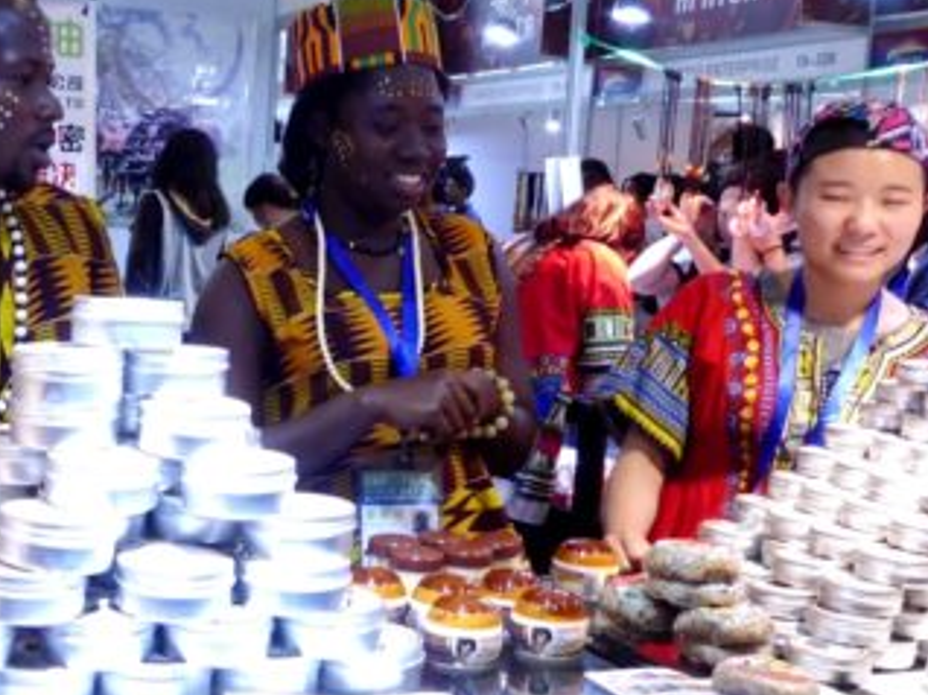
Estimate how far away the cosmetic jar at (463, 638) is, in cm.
92.6
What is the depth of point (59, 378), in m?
0.83
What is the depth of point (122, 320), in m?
0.84
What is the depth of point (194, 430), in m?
0.82
